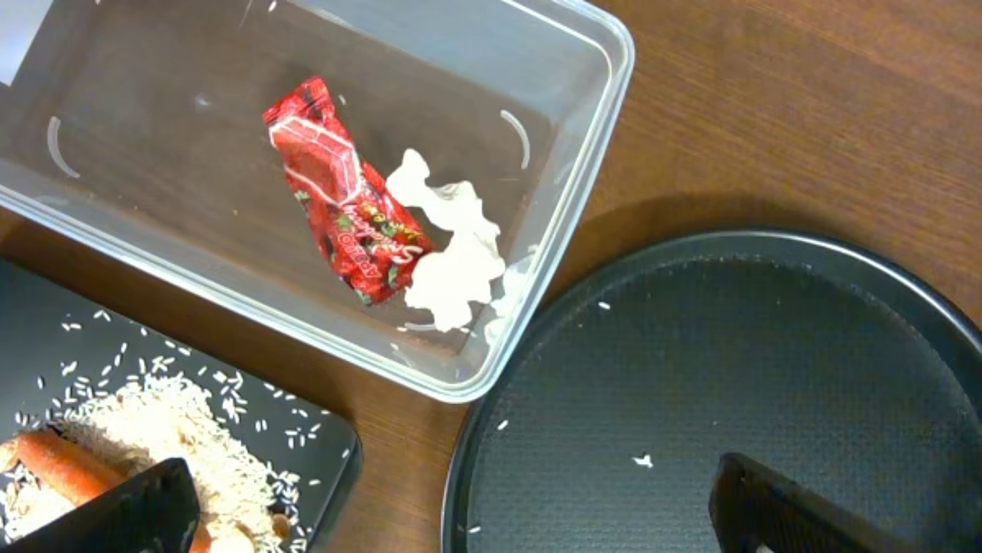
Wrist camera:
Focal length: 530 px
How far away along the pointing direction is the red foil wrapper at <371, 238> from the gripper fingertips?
0.226 m
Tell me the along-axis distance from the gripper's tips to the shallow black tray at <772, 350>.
0.209 m
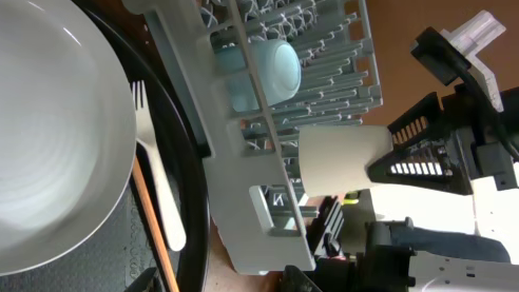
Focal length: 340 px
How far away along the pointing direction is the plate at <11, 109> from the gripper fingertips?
0.144 m
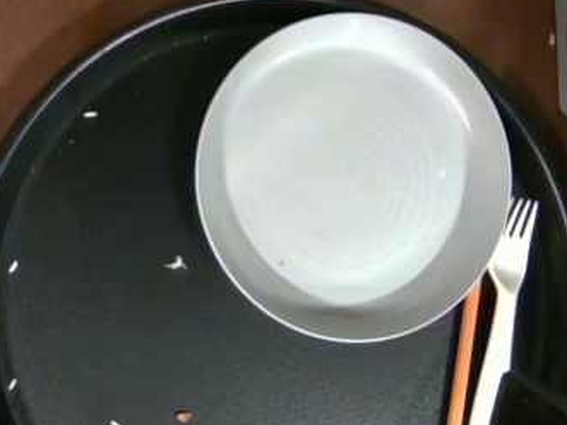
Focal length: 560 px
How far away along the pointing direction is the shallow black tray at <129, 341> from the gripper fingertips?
0.177 m
